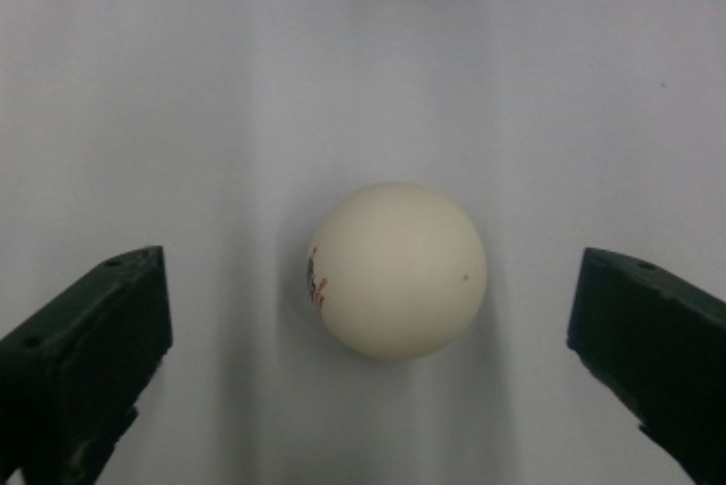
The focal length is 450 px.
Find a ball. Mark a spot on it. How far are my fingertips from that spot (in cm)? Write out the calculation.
Where the fingertips would meet: pixel (368, 267), depth ≈ 11.4 cm
Ball: pixel (397, 271), depth ≈ 9.0 cm
Forward = object depth − fingertip depth = 9.0 − 11.4 = -2.4 cm
Right of the fingertips ≈ 0.4 cm
Down from the fingertips ≈ -0.1 cm
Total distance = √(forward² + right² + down²) = √((-2.4)² + 0.4² + (-0.1)²) = 2.4 cm
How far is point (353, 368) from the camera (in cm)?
12.3
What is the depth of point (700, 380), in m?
0.064
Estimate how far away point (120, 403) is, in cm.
7.3
